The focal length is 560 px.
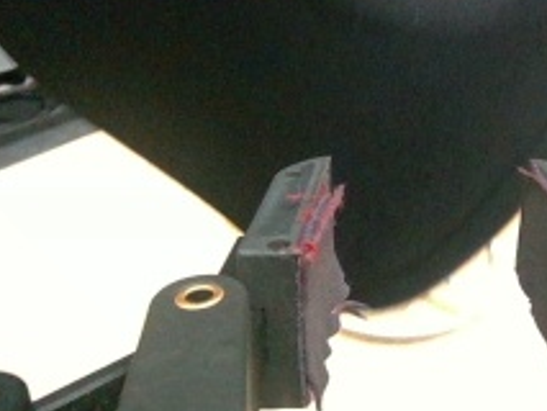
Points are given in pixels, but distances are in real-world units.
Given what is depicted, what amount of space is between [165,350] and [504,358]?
0.271 metres

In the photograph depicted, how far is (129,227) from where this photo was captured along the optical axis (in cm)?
42.7

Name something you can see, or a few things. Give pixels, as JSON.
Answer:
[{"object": "black bag", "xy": [347, 34]}]

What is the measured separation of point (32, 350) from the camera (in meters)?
0.344

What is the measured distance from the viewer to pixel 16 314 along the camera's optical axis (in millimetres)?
369

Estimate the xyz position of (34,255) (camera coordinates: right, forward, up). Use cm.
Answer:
(-15.8, 41.4, -3.3)

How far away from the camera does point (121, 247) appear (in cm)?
40.8

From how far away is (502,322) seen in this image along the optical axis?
1.010 feet

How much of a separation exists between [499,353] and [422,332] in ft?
0.143

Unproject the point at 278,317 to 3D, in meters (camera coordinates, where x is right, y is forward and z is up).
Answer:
(0.001, 0.077, -0.015)

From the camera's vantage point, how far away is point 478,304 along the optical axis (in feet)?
1.038

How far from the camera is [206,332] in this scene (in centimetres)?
6.8

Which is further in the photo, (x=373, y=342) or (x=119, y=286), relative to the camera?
(x=119, y=286)

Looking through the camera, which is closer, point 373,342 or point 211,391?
point 211,391

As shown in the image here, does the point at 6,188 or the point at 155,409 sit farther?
the point at 6,188

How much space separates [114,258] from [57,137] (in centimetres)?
157.2

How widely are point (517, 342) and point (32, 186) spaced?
0.389 metres

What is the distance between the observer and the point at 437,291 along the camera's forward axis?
1.093 ft
